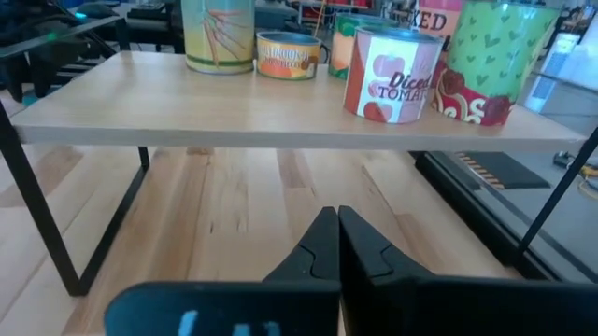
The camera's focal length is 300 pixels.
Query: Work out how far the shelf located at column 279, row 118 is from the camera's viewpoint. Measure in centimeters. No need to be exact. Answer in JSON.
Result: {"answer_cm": 22}
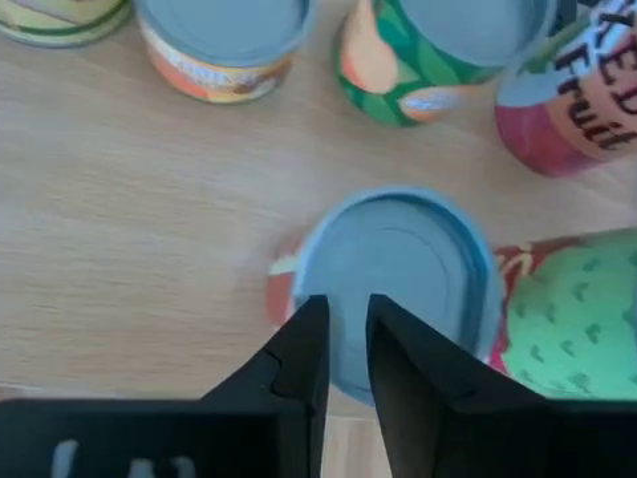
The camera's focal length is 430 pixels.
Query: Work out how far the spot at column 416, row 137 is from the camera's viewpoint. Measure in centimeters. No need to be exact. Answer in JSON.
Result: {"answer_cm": 20}
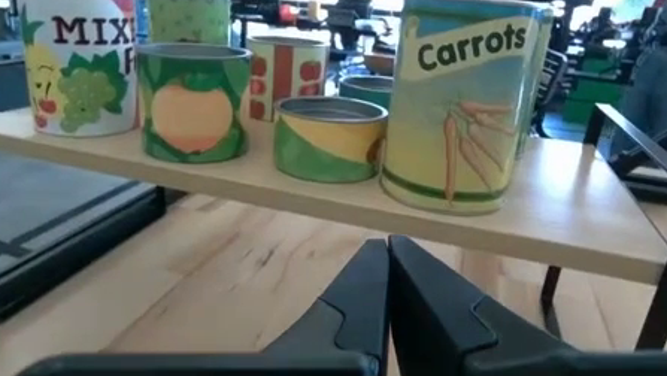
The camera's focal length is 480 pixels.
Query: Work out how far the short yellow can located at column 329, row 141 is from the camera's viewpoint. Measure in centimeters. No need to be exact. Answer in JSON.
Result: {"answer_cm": 24}
